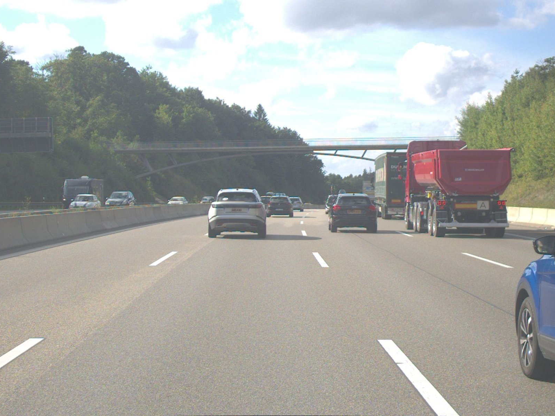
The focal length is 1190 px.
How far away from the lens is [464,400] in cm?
888

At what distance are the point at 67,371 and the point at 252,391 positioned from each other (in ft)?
6.17

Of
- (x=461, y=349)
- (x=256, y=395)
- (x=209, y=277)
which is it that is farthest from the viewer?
(x=209, y=277)

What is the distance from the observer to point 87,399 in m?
8.76

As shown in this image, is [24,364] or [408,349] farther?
[408,349]

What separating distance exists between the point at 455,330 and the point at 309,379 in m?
3.94

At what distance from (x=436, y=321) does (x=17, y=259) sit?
45.6ft

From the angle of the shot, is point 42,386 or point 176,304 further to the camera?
point 176,304

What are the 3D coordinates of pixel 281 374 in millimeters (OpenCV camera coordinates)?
(34, 1386, 9969)

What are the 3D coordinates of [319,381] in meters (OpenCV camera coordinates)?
(0.34, 1.40, 9.62)

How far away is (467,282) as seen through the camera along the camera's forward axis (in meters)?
20.4

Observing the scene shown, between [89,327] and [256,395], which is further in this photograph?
[89,327]

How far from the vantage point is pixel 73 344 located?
11.9 metres

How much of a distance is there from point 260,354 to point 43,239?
23.0 metres

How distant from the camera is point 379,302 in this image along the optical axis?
1648 centimetres

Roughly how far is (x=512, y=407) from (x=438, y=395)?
0.63 m

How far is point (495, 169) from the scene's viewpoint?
39.2m

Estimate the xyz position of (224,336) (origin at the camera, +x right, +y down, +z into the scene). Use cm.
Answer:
(-56, 134, 1243)

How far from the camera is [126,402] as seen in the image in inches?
336

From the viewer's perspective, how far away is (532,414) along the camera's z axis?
8.25m

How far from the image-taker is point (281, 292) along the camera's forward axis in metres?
17.9

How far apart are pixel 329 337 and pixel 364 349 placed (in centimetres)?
96

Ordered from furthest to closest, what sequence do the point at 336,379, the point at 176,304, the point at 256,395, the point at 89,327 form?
the point at 176,304 > the point at 89,327 > the point at 336,379 > the point at 256,395
